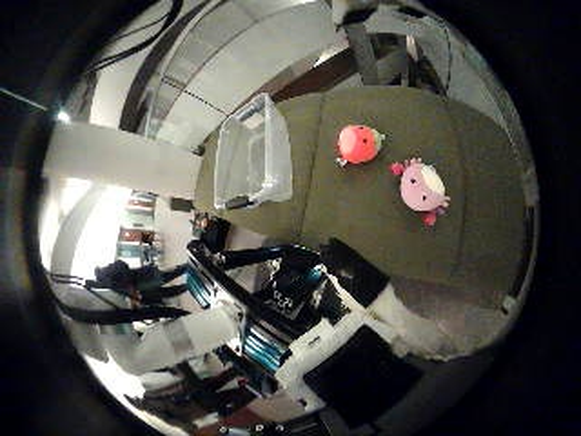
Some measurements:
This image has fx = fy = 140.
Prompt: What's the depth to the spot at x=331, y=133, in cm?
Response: 47.6 cm

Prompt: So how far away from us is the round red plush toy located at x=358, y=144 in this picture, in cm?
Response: 32.6 cm

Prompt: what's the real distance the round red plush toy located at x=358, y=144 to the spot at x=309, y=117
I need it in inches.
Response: 13.4 in

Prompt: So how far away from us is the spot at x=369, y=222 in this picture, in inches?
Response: 15.2 in

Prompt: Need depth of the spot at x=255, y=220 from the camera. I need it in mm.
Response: 650 mm

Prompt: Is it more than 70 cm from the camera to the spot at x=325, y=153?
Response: no

